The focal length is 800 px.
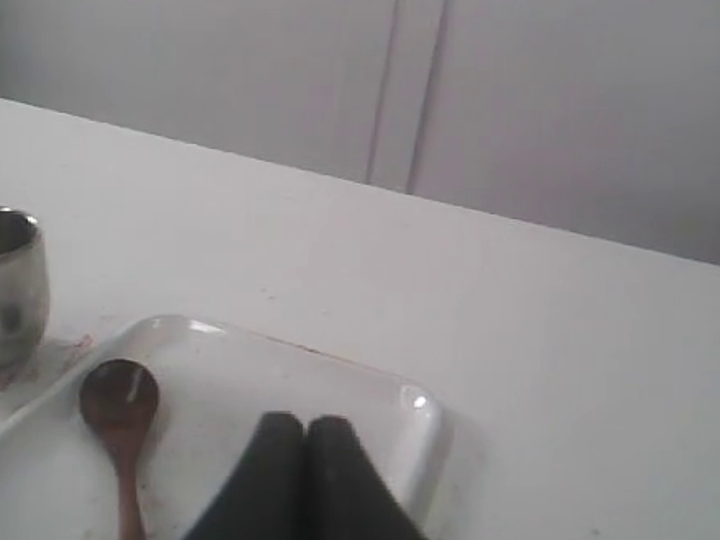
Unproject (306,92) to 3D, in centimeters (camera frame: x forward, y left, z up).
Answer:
(100.3, 6.7, 22.2)

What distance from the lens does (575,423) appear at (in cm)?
48.2

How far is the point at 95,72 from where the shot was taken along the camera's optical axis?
43.39 inches

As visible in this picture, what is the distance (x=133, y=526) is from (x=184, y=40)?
801mm

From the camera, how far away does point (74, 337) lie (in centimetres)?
49.3

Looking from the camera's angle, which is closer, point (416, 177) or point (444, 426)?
point (444, 426)

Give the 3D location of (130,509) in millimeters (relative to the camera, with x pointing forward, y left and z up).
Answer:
(367, 105, -110)

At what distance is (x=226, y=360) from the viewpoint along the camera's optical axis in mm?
493

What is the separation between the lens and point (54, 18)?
1.09 metres

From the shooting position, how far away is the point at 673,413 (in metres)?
0.50

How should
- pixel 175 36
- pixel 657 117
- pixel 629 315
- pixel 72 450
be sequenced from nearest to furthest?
pixel 72 450 → pixel 629 315 → pixel 657 117 → pixel 175 36

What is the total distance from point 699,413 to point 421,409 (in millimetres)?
171

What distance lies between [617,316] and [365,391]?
0.23 m

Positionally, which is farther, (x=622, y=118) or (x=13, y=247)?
(x=622, y=118)

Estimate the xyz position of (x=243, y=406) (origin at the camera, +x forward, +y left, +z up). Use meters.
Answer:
(0.453, 0.066, -0.077)

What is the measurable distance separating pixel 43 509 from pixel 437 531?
18.4cm

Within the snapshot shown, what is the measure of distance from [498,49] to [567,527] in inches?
24.31

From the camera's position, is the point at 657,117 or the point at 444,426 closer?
the point at 444,426

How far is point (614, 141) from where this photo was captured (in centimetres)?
89.8

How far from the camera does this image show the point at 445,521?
0.40 meters

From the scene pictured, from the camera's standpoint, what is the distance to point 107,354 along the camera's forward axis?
47.8 cm

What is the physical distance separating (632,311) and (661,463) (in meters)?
0.18

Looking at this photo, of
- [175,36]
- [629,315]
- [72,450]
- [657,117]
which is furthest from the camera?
[175,36]
